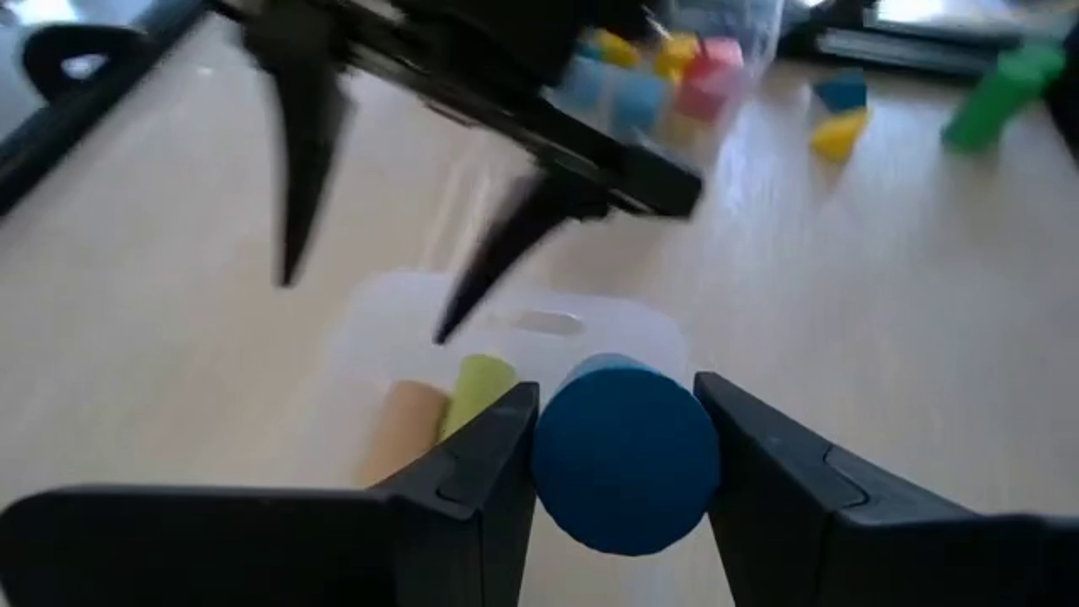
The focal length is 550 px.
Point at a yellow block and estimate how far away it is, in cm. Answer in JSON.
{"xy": [833, 140], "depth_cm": 40.1}
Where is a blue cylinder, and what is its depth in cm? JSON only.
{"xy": [624, 440], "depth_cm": 8.0}
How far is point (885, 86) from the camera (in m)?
0.459
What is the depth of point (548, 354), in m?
0.302
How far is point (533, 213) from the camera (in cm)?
18.4
